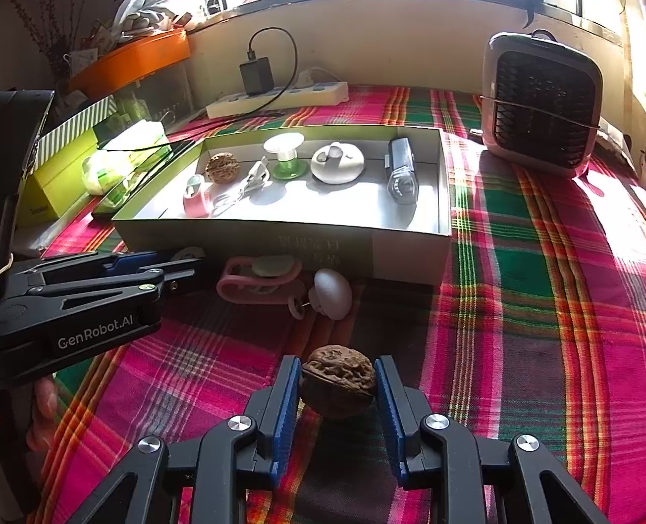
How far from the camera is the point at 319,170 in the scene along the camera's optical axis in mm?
240

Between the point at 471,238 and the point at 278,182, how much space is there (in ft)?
0.537

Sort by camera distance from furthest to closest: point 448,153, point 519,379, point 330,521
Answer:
1. point 448,153
2. point 519,379
3. point 330,521

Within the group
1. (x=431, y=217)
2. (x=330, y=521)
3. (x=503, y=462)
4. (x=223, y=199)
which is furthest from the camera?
(x=223, y=199)

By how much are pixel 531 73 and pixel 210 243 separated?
288mm

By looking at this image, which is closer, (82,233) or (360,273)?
(360,273)

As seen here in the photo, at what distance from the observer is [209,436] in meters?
0.068

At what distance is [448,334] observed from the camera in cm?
13.6

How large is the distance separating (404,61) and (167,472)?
0.609 metres

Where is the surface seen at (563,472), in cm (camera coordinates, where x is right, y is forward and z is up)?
(5.9, 4.3, -5.0)

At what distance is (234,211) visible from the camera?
0.770 ft

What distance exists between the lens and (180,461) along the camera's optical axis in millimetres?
62

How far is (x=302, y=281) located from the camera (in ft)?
0.507

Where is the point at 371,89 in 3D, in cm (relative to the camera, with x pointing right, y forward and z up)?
(8.3, 48.3, 31.3)

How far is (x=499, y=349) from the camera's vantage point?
0.409ft

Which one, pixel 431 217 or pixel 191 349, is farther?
pixel 431 217

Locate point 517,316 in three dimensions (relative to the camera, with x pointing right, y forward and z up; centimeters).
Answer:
(10.2, 13.5, -2.7)

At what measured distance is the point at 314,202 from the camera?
22.6 cm

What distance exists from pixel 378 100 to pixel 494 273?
378 millimetres

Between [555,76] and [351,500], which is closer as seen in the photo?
[351,500]

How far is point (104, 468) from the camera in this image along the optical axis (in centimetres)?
10.1

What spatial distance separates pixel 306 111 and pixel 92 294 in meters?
0.408

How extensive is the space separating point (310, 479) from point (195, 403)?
6.7cm
